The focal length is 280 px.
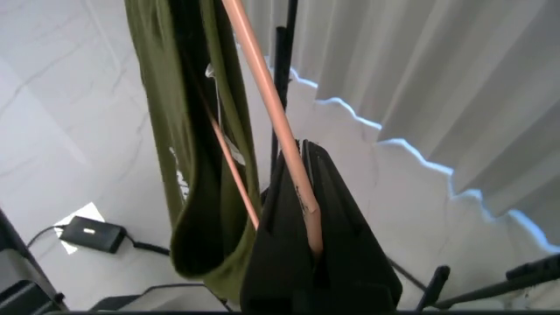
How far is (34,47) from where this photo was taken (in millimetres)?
1690

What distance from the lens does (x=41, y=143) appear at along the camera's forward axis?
4.210ft

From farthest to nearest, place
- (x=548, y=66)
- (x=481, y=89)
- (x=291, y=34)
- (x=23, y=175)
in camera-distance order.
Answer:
(x=23, y=175), (x=481, y=89), (x=548, y=66), (x=291, y=34)

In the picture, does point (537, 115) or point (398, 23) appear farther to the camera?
point (398, 23)

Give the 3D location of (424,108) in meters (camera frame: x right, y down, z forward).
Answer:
(0.646, -0.216, 1.229)

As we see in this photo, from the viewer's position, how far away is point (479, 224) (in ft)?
3.920

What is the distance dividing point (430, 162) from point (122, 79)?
170.7cm

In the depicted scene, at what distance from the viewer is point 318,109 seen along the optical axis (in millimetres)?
1558

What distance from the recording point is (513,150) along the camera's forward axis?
1.022 metres

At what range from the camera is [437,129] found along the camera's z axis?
1232mm

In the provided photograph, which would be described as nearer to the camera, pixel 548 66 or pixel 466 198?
pixel 548 66

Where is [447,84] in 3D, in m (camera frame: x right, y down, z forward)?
(0.667, -0.286, 1.096)

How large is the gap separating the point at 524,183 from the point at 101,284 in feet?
5.216

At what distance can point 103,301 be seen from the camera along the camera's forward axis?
74.8cm

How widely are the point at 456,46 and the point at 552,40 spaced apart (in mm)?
255

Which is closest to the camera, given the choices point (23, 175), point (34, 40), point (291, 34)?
point (291, 34)

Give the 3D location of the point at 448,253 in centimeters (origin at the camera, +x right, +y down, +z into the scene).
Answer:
(68.2, 38.4, 111.1)

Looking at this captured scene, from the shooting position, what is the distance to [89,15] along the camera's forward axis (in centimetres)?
197.1

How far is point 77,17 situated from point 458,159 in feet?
8.258

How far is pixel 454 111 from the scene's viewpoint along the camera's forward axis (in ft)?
3.715

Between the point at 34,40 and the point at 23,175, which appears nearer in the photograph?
the point at 23,175

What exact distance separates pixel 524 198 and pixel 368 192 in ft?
1.909

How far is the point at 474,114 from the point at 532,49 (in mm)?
285
